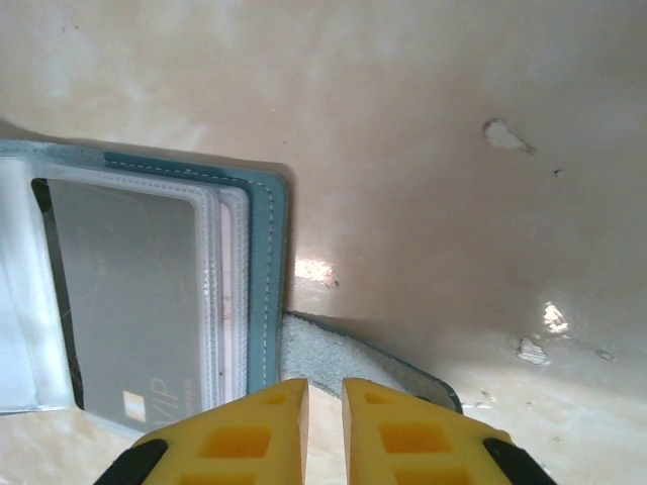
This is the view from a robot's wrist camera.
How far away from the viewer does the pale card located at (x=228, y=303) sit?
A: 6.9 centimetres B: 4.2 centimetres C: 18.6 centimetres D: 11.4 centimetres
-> D
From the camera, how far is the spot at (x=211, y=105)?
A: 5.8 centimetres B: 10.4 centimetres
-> B
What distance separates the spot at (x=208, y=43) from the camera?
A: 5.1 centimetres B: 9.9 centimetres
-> B
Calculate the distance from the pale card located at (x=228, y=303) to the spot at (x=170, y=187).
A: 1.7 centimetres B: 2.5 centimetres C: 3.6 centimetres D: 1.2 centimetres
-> C
